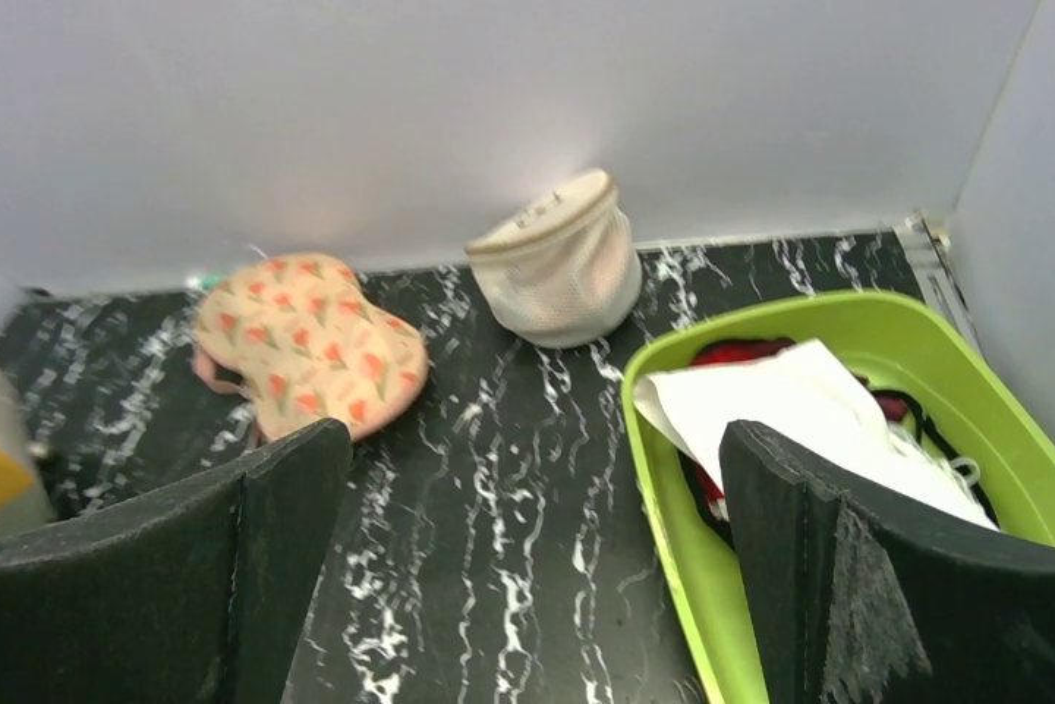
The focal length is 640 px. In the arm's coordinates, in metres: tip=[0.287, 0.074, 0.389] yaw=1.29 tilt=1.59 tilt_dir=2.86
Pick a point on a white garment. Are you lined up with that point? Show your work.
White garment: pixel (793, 389)
Spot straight below the gripper: below the image
Error right in the image ≈ 0.138 m
Error up in the image ≈ 0.197 m
Image right, in the arm's axes = (cos(yaw), sin(yaw)) = (cos(1.29), sin(1.29)) = (0.277, 0.961)
Image up, in the arm's axes = (-sin(yaw), cos(yaw)) = (-0.961, 0.277)
Move = error right · image right + error up · image up = 0.138 · (0.277, 0.961) + 0.197 · (-0.961, 0.277) = (-0.151, 0.187) m
New position = tip + move = (0.287, 0.074) + (-0.151, 0.187) = (0.136, 0.261) m
Length of the move = √((-0.151)² + 0.187²) = 0.240 m
Lined up (within 0.02 m)? 0.240 ≥ 0.02, so no
